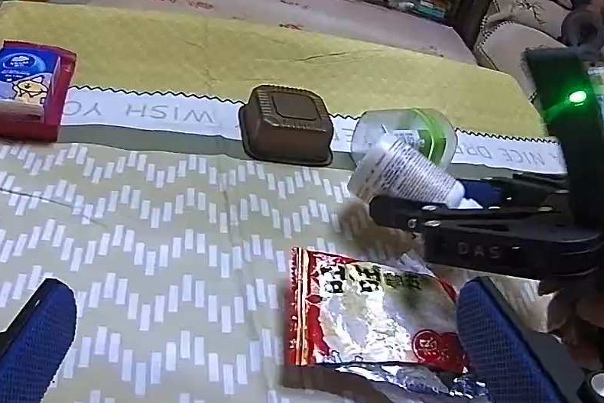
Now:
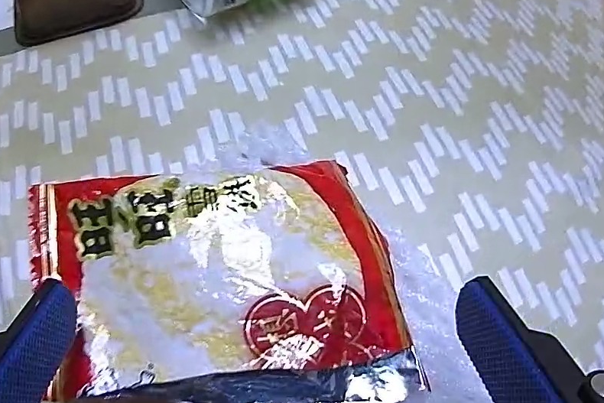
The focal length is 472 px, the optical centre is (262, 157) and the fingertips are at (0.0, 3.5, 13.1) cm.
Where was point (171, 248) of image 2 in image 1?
[379, 298]
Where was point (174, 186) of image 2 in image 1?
[378, 269]
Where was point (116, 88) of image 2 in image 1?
[319, 209]
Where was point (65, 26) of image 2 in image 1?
[283, 156]
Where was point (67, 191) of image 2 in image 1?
[315, 256]
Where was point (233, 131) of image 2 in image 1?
[389, 254]
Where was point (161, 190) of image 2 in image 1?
[372, 269]
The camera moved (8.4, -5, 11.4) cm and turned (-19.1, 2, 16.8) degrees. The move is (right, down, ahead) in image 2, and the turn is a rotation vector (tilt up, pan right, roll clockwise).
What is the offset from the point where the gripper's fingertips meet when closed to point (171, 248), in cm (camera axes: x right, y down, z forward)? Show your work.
Same point in image 1: (379, 298)
Lens distortion: too large to triangulate
Depth by eye ≈ 12.8 cm
Right of the camera = (x − centre x) × depth ÷ focal length = (171 − 262) × 12.8 ÷ 472 = -2.5 cm
Down from the camera = (y − centre y) × depth ÷ focal length = (248 − 157) × 12.8 ÷ 472 = 2.5 cm
From the fingertips = (right, down, depth) − fingertips = (-2.5, 2.5, 12.8) − (0.0, 3.5, 13.1) = (-2.5, -1.0, -0.3) cm
Between the fingers? maybe
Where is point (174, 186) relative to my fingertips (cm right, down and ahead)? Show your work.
Same point in image 1: (378, 269)
Lens distortion: small
Without the rotation = (378, 269) rotated by (19.1, -2, -16.8) degrees = (364, 76)
Shift in x = 364 − 174 = 190 px
Pixels from centre = 364 − 262 = 102 px
Depth = (focal length × move right − pixels from centre × move ahead) ÷ shift = (472 × 8.4 − 102 × 11.4) ÷ 190 = (3964.8 − 1162.8) ÷ 190 = 2802 ÷ 190 = 14.7 cm
Right of the camera = (x − centre x) × depth ÷ focal length = (174 − 262) × 14.7 ÷ 472 = -2.7 cm
Down from the camera = (y − centre y) × depth ÷ focal length = (186 − 157) × 14.7 ÷ 472 = 0.9 cm
From the fingertips = (right, down, depth) − fingertips = (-2.7, 0.9, 14.7) − (0.0, 3.5, 13.1) = (-2.7, -2.6, 1.6) cm
Between the fingers? no
